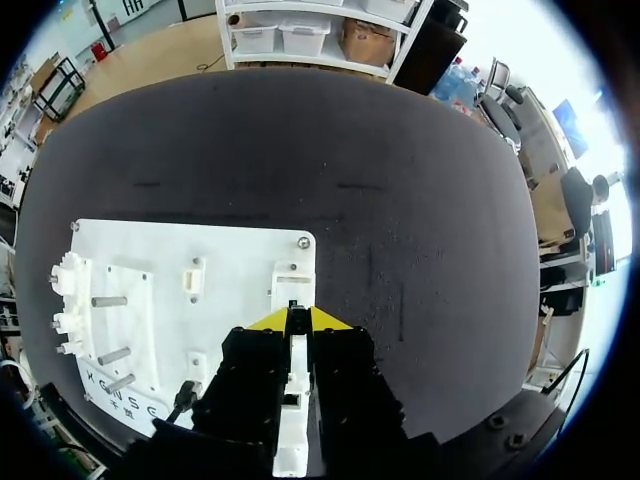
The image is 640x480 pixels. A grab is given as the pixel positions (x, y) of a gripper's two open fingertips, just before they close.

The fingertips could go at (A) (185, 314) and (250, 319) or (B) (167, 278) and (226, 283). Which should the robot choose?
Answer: B

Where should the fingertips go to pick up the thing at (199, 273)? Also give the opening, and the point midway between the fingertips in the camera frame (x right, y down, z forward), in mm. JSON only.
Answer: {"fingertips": [[177, 278], [213, 281]], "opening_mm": 33, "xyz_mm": [-89, 36, 146]}

